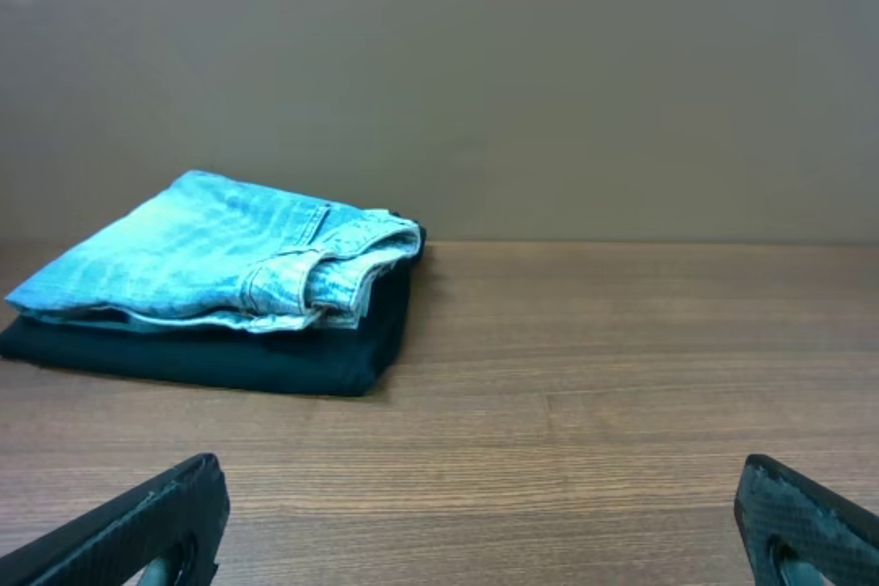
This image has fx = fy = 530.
how far ahead of the gripper tips is the black garment at (313, 360) along its axis
Use meters. A rough figure will do. Answer: The black garment at (313, 360): 0.25 meters.
The blue garment at (254, 275) within 0.7 meters of the fingers' ends? Answer: Yes.
How far do the fingertips need to slide left or right to match up with the black garment at (313, 360) in meters? A rough figure will do. Answer: 0.12 meters left.
